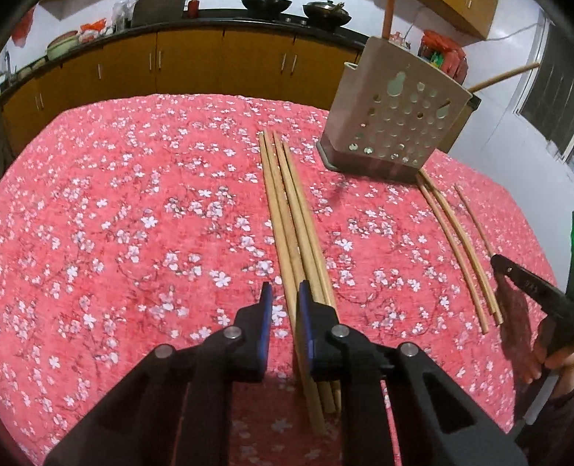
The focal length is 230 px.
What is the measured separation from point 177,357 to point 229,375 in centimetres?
2.0

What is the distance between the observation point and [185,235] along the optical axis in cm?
14.3

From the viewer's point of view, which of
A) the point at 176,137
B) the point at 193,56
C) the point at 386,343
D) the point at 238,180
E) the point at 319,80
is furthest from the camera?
the point at 319,80

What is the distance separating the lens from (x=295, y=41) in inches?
34.99

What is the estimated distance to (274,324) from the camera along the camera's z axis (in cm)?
12.2

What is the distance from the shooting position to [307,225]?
0.544ft

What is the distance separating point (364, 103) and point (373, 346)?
0.184m

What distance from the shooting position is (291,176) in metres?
0.199

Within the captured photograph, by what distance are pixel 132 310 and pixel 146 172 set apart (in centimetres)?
12.4

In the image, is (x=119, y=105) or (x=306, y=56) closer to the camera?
(x=119, y=105)

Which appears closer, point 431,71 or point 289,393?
point 289,393

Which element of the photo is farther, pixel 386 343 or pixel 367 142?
pixel 367 142

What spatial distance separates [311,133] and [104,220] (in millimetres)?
246

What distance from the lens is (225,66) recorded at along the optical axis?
0.962 metres

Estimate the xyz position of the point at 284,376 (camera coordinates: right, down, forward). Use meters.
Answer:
(-0.001, 0.077, 0.104)

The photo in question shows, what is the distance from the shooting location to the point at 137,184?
0.523 feet

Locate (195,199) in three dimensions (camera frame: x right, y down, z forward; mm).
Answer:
(-70, -25, 163)

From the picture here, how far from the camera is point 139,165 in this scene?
173 millimetres

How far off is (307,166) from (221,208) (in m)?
0.101

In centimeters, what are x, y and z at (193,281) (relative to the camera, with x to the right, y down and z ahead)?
(-5.6, 2.9, 12.6)

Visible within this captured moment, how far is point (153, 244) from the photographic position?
132mm

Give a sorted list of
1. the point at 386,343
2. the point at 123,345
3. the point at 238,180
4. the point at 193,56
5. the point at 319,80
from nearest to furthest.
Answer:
1. the point at 123,345
2. the point at 386,343
3. the point at 238,180
4. the point at 193,56
5. the point at 319,80

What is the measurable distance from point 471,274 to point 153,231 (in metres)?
0.300
